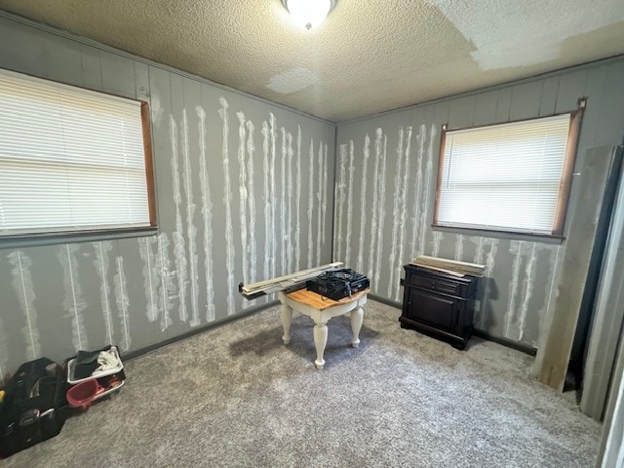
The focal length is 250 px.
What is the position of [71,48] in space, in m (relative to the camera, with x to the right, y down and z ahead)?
(-1.67, -1.29, 1.70)

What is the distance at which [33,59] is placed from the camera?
159 centimetres

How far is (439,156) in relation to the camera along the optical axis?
2.74 m

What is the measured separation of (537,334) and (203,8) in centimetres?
364

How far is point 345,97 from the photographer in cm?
267

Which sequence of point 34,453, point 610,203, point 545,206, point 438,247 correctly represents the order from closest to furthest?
point 34,453 → point 610,203 → point 545,206 → point 438,247

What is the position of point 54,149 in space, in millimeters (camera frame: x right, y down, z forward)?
(-1779, -582, 1690)

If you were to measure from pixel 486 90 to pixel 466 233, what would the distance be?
4.63 feet

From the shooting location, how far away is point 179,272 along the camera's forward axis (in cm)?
236

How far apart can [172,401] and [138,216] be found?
145 cm

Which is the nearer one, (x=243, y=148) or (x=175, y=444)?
(x=175, y=444)

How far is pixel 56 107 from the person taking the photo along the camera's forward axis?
1679 millimetres

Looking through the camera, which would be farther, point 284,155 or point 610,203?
point 284,155

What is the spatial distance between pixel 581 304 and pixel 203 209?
334cm

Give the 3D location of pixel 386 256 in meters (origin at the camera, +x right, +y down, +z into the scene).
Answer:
(1.00, 0.31, 3.30)

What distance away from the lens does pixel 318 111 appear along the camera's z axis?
10.3ft

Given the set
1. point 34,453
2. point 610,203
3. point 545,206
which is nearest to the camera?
point 34,453

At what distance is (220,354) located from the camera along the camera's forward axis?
87.4 inches

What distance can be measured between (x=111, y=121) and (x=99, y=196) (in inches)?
23.0

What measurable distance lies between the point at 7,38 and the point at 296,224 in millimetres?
2694

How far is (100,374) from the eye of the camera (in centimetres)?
169

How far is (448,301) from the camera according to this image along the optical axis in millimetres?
2398
